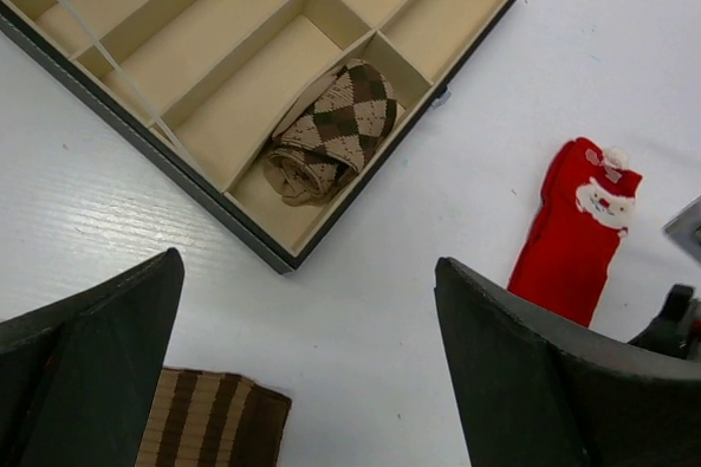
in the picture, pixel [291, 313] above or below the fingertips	below
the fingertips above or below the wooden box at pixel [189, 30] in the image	below
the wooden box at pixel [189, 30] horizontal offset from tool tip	left 96 mm
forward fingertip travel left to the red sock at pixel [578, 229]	166 mm
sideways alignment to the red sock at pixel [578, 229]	right 227 mm
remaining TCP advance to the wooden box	230 mm
